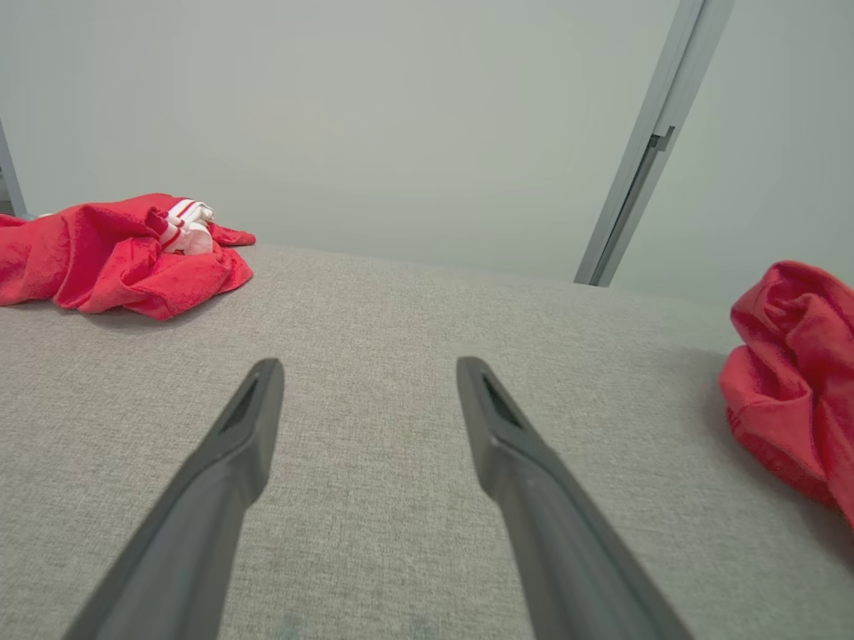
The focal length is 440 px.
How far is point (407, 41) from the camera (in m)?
0.58
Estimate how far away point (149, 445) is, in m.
0.21
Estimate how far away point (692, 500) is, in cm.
21.2
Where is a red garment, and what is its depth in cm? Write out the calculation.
Pixel: (82, 259)
Edge pixels: (99, 311), (109, 203)
Span in the image = √((109 − 99)² + (311 − 203)²) = 108 px
True span ≈ 7.4 cm
Distance = focal length × true span / span in the image = 440 × 7.4 / 108 = 30.1 cm
